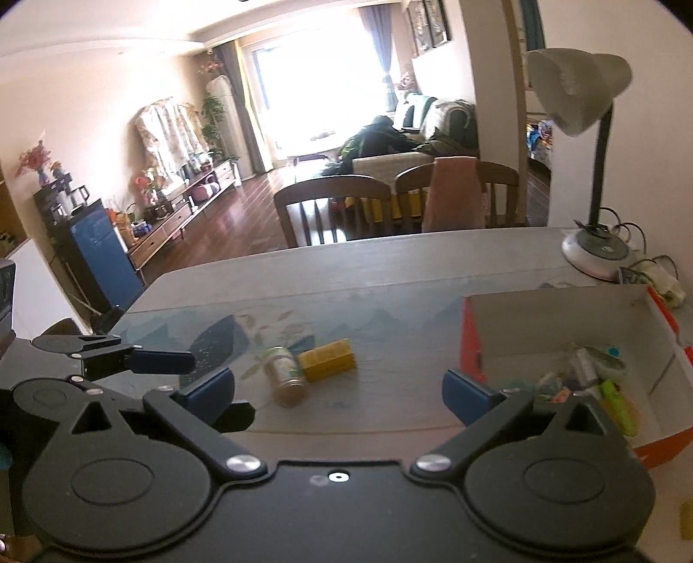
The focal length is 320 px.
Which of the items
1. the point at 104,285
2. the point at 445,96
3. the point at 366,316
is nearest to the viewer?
the point at 366,316

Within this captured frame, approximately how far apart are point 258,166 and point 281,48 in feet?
6.286

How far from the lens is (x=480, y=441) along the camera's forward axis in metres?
0.060

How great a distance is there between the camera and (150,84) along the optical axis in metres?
2.710

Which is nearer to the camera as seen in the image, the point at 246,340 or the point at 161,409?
the point at 161,409

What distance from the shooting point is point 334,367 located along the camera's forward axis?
0.422 meters

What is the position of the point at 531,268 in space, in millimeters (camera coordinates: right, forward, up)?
(351, 519, 50)

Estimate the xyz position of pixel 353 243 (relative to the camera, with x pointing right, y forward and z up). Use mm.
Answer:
(28, 712, 117)

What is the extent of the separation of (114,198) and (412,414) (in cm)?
322.1

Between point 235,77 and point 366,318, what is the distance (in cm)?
481.4

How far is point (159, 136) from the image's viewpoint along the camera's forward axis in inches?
112.47

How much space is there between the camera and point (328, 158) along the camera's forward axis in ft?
10.358

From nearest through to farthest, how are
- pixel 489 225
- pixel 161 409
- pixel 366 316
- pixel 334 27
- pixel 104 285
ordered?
pixel 161 409 → pixel 366 316 → pixel 489 225 → pixel 104 285 → pixel 334 27

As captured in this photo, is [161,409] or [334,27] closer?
[161,409]

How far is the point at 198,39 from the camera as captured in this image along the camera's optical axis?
311.2cm

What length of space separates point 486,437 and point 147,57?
14.666ft

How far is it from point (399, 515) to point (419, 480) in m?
0.010

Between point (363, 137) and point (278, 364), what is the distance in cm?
205.6

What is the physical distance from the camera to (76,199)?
1820mm

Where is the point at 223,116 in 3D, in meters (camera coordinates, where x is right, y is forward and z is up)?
(-1.659, 3.875, 2.551)

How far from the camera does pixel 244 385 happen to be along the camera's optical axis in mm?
445

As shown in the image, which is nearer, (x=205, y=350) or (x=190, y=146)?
(x=205, y=350)

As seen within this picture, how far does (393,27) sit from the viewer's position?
3.253 metres
